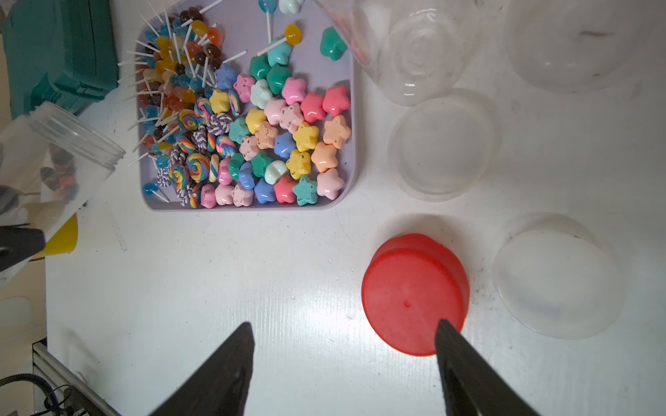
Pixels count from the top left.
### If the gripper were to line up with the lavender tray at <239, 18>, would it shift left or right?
left

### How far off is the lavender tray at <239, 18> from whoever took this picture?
9.4 inches

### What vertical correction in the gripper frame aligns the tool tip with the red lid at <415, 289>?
down by 0.9 inches

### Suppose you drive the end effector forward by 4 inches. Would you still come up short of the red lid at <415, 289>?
no

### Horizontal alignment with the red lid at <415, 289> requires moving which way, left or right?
right

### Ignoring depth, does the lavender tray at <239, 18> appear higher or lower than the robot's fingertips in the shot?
higher

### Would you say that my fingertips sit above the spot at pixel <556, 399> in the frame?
yes

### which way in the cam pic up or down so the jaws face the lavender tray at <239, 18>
up

